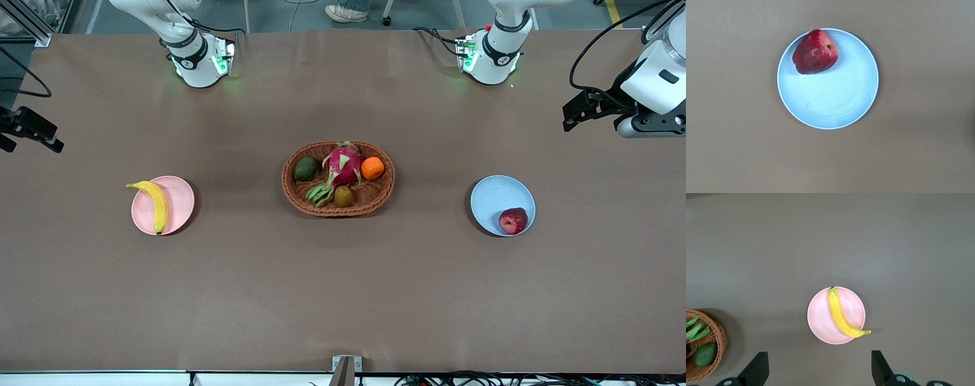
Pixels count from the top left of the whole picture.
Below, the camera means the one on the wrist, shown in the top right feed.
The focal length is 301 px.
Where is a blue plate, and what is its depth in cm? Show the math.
Location: (834, 91)
Endpoints: (777, 78), (877, 78)
Size in pixels = 877 − 777 = 100 px
Physical size ≈ 19.7 cm
Distance = focal length × physical size / size in pixels = 301 × 19.7 / 100 = 59.3 cm
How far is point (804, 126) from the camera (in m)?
0.630
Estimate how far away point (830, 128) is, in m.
0.603
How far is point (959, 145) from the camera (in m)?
0.624
